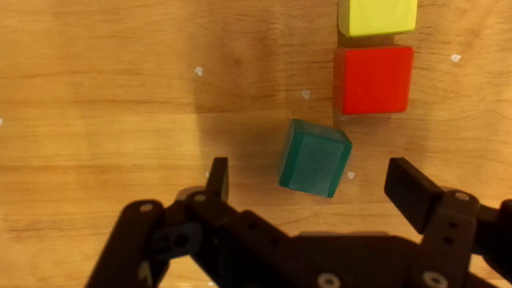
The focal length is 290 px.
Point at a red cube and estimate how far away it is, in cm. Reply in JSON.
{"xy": [372, 69], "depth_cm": 16.4}
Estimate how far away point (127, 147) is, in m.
0.219
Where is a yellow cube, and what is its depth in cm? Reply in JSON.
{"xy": [369, 17], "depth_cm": 15.7}
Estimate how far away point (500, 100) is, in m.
0.197
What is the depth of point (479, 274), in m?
0.235
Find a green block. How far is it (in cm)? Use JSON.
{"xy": [315, 155], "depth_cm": 18.2}
